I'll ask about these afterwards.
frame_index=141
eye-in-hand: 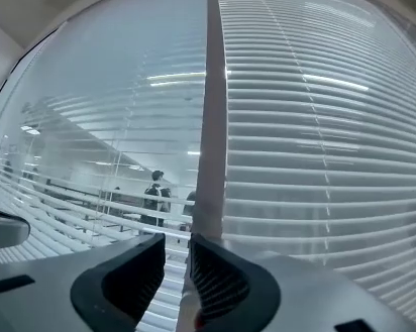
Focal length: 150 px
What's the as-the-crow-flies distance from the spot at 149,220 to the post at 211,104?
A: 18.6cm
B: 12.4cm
A: 18.6cm
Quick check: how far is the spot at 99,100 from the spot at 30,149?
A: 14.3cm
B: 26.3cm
B: 26.3cm
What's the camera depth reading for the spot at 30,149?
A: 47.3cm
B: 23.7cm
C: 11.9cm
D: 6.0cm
B: 23.7cm
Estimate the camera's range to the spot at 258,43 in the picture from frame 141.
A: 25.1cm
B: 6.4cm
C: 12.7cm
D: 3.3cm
A: 25.1cm
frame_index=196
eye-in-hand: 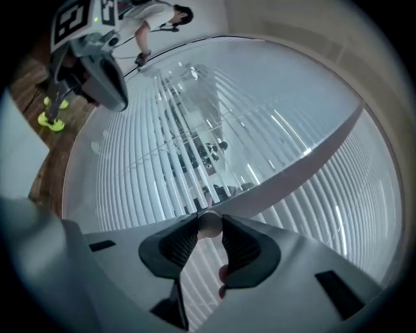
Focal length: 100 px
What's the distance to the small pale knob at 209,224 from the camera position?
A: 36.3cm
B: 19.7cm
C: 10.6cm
C: 10.6cm
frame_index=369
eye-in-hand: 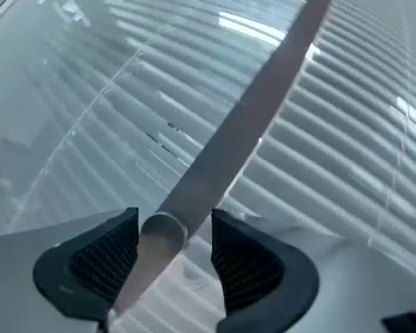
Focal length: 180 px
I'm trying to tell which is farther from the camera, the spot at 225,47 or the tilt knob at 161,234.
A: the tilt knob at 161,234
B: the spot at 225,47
B: the spot at 225,47
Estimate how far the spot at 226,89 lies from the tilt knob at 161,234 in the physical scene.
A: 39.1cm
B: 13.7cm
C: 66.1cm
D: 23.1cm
B: 13.7cm
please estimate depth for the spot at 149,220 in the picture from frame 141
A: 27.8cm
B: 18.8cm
B: 18.8cm
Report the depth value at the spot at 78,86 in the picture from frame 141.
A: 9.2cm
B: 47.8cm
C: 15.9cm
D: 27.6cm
D: 27.6cm
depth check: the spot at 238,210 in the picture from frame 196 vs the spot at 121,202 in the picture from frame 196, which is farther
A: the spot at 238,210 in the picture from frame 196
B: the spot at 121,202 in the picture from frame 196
B: the spot at 121,202 in the picture from frame 196
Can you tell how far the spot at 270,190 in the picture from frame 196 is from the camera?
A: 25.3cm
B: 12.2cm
B: 12.2cm
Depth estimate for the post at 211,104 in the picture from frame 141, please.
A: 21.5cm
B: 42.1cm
A: 21.5cm
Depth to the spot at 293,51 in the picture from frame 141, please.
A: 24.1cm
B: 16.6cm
A: 24.1cm
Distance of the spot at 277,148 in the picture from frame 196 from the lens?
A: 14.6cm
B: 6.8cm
A: 14.6cm
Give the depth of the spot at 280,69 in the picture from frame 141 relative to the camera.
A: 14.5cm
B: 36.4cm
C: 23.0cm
C: 23.0cm
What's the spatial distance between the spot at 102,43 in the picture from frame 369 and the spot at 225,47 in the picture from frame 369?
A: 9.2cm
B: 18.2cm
B: 18.2cm
